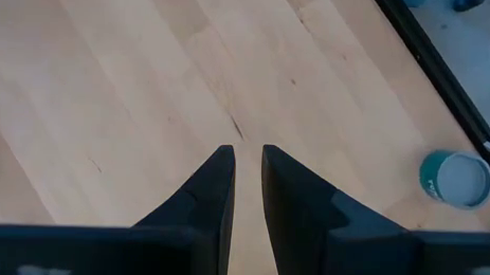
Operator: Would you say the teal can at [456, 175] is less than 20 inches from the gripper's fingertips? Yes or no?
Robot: Yes.
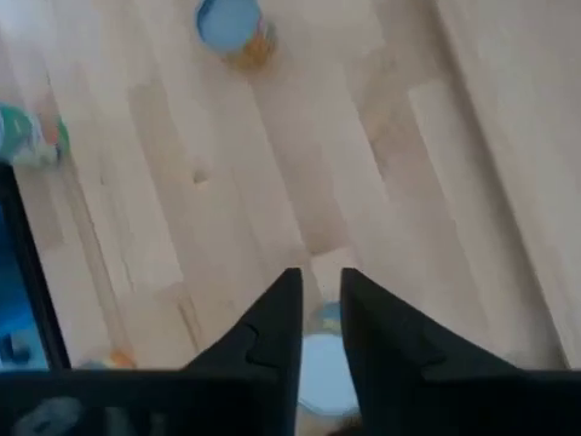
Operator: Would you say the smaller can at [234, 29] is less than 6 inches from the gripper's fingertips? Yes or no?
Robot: No.
